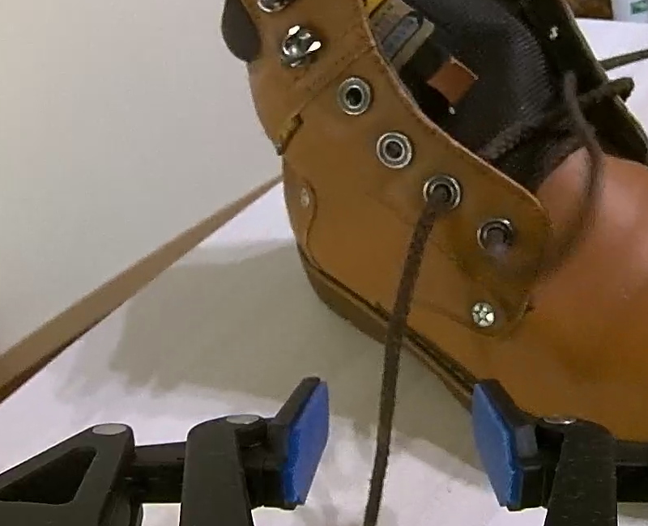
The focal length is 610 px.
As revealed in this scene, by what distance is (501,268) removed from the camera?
0.579ft

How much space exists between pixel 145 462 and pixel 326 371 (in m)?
0.18

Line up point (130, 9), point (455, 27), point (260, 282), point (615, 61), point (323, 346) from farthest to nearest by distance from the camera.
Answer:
point (130, 9)
point (615, 61)
point (260, 282)
point (323, 346)
point (455, 27)

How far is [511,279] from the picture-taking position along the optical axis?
0.18m

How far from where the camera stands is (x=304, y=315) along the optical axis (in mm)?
305

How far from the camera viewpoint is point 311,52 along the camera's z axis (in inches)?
7.06

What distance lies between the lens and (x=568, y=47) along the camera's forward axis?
20.6 cm

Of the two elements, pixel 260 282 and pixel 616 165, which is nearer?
pixel 616 165

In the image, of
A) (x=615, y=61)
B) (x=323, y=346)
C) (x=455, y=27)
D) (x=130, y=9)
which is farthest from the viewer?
(x=130, y=9)

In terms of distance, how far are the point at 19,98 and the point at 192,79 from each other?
1.453ft

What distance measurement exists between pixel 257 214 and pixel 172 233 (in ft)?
4.17

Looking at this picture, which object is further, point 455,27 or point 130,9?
point 130,9

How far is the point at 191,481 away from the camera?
3.34 inches

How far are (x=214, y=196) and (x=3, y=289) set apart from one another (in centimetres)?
62.8

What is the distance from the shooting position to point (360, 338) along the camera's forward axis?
278 millimetres

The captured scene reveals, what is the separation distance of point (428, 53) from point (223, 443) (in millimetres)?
162

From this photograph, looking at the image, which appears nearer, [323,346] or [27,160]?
[323,346]

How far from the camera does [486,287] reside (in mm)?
183

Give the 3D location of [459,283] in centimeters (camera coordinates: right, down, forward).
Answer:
(4.3, 0.7, 19.0)

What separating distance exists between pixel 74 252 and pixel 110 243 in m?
0.10

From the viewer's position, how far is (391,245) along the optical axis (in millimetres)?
203

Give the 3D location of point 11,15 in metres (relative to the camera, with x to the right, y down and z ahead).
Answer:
(-0.735, -0.553, 1.186)

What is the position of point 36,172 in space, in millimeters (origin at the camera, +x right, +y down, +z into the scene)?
(-712, -213, 1366)
